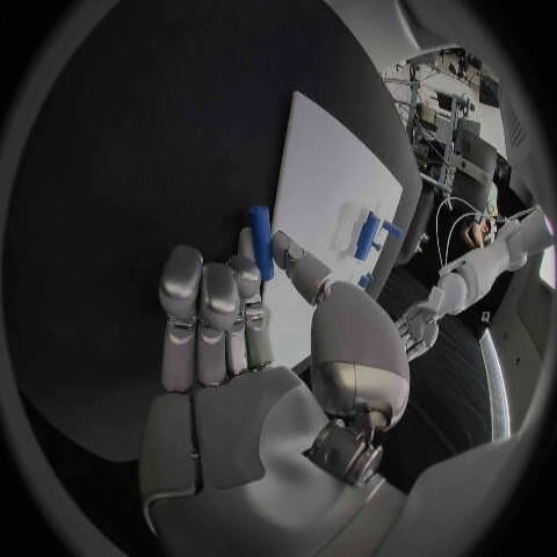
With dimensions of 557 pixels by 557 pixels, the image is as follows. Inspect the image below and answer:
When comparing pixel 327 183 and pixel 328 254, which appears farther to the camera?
pixel 328 254

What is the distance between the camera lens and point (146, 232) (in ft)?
0.282

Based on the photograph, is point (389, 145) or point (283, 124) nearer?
point (283, 124)

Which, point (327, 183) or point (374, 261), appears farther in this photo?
point (374, 261)

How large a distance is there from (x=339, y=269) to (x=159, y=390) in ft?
1.019

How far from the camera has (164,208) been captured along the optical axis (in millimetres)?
87

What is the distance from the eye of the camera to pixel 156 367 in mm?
139

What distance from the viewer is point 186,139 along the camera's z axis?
0.245 ft

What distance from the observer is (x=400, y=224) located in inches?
16.88

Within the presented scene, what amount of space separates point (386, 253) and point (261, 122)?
0.535 metres

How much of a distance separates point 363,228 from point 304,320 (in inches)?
6.04

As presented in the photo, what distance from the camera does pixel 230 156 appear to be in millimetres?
96

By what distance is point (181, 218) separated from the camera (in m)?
0.097

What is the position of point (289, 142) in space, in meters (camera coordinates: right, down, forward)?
(0.012, -0.087, 0.107)

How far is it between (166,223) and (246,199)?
2.48 inches

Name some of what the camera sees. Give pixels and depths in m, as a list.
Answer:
- small blue peg (260,240): 0.119 m

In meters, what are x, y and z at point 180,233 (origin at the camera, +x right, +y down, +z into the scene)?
(-0.069, -0.026, 0.101)

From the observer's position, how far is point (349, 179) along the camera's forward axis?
0.166 m
